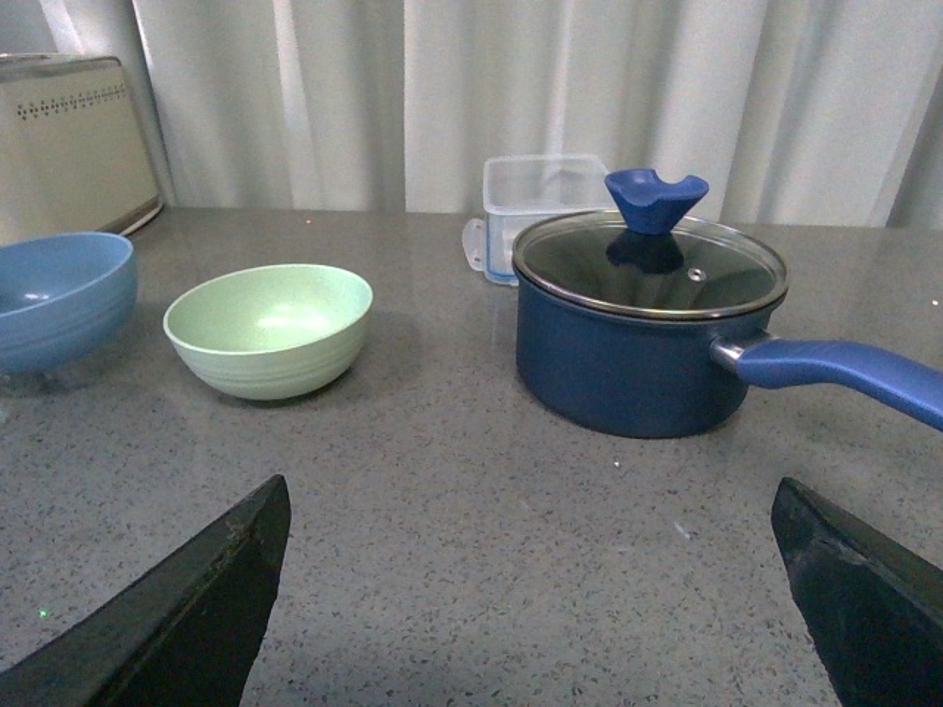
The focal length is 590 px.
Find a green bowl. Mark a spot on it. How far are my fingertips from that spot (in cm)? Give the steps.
Where the fingertips would meet: pixel (518, 492), depth ≈ 10.0 cm
Green bowl: pixel (270, 332), depth ≈ 43.3 cm
Forward = object depth - fingertip depth = 43.3 - 10.0 = 33.3 cm
Right of the fingertips ≈ -15.7 cm
Down from the fingertips ≈ -4.4 cm
Distance = sqrt(forward^2 + right^2 + down^2) = sqrt(33.3^2 + (-15.7)^2 + (-4.4)^2) = 37.1 cm
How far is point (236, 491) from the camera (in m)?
0.311
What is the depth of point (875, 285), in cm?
55.6
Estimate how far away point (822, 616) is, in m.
0.087
